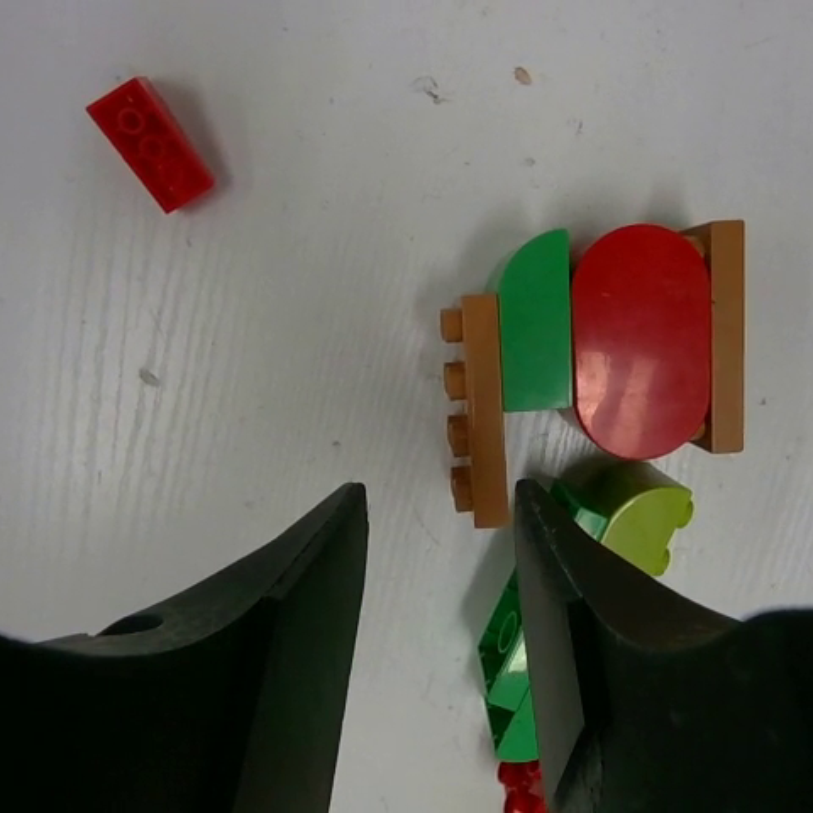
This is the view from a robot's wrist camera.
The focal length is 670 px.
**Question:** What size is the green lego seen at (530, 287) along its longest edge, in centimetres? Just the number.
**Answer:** 4.4

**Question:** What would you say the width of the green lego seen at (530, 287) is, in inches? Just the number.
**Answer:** 0.7

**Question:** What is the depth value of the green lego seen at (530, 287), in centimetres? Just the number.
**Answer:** 17.5

